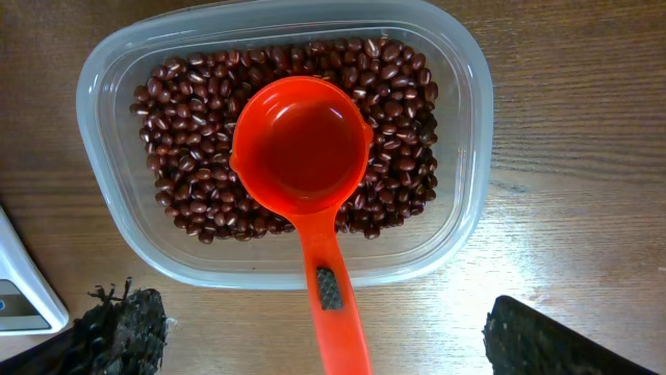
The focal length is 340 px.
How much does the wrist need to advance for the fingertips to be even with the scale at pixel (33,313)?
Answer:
It's 12.0 cm.
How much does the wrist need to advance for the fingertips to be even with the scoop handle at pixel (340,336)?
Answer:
It's 3.4 cm.
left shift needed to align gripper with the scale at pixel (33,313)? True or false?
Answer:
true
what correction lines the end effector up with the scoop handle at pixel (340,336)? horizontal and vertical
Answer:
Move 0.5 cm to the right and 4.8 cm down to align with the scoop handle at pixel (340,336).
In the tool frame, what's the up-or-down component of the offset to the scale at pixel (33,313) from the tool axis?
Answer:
12.3 cm down relative to the gripper axis.
